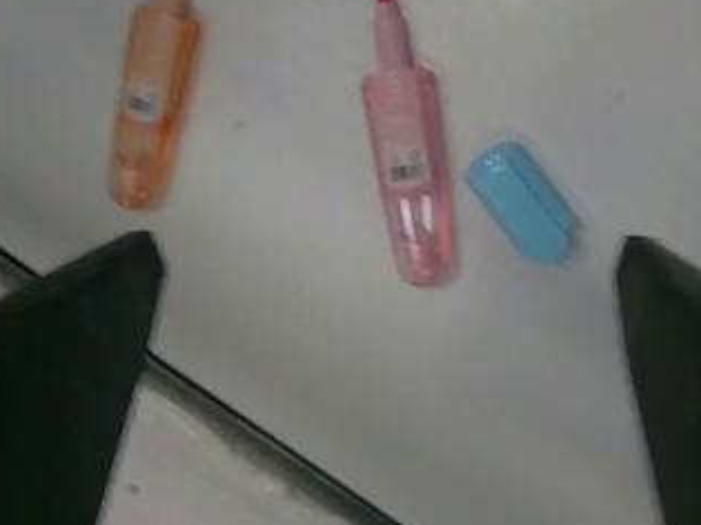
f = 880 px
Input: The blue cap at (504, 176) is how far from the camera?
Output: Approximately 318 millimeters.
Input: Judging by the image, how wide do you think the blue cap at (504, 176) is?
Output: Just about 24 millimeters.
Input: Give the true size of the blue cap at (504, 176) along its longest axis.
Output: I make the blue cap at (504, 176) about 47 millimeters.
